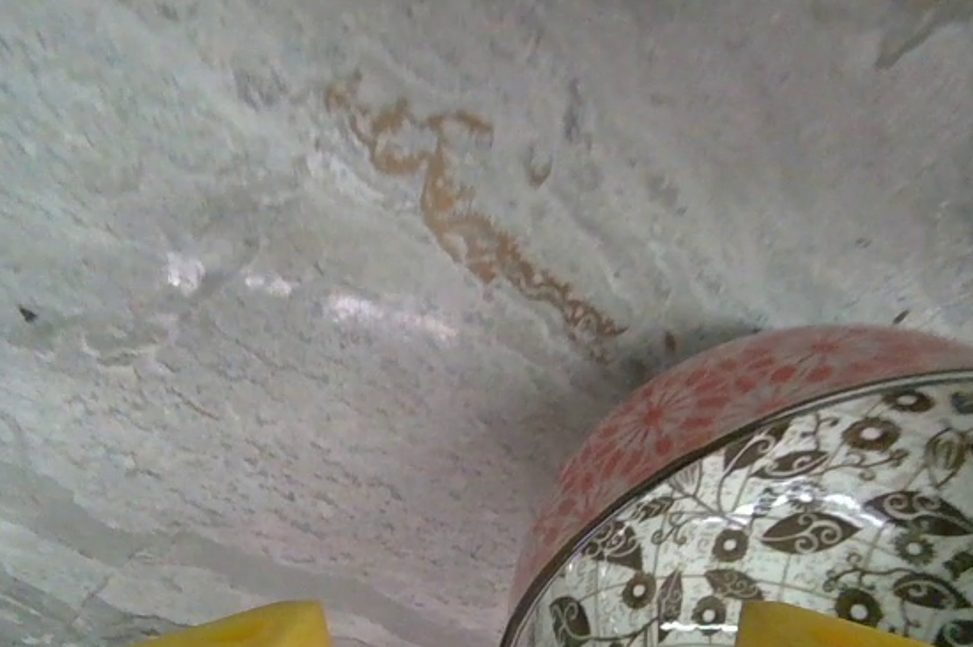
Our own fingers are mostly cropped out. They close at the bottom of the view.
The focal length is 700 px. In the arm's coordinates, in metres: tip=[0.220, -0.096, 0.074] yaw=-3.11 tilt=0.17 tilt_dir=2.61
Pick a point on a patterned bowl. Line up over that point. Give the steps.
Patterned bowl: at (876, 476)
Spot straight below the gripper: (523, 596)
Offset right in the picture ≈ 0.084 m
Offset up in the picture ≈ -0.021 m, ignoring height (the point only appears above the landing spot because of the viewpoint)
Picture right, in the arm's axes = (cos(yaw), sin(yaw)) = (cos(-3.11), sin(-3.11)) = (-1.000, -0.032)
Picture up, in the arm's axes = (-sin(yaw), cos(yaw)) = (0.032, -1.000)
Move = offset right × picture right + offset up × picture up = 0.084 × (-1.000, -0.032) + (-0.021) × (0.032, -1.000) = (-0.085, 0.018) m
Target = tip + move = (0.220, -0.096) + (-0.085, 0.018) = (0.135, -0.078) m
Length of the move = √((-0.085)² + 0.018²) = 0.087 m
Already lined up (within 0.02 m)? 0.087 ≥ 0.02, so no
